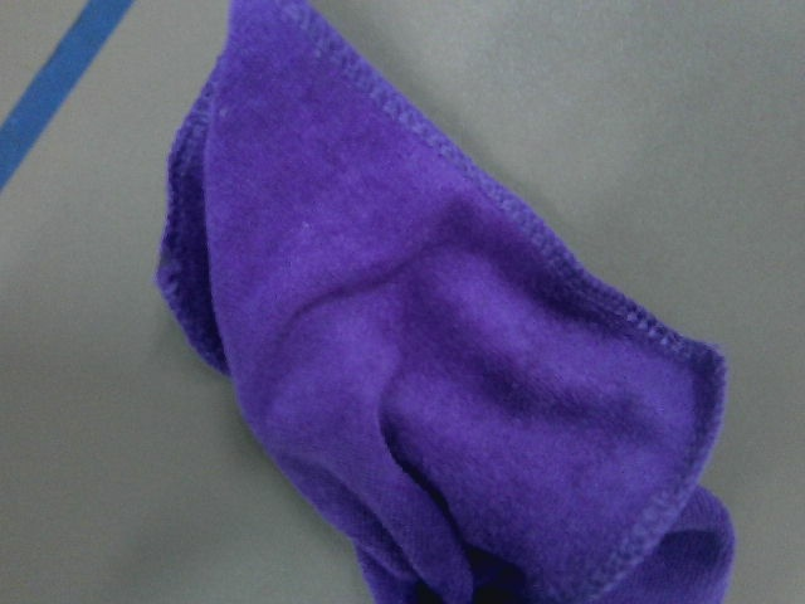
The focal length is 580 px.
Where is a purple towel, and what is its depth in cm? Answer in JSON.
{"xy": [473, 405], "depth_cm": 14.2}
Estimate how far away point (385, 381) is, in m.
0.14
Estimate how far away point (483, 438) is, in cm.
14.1
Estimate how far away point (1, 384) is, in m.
0.16
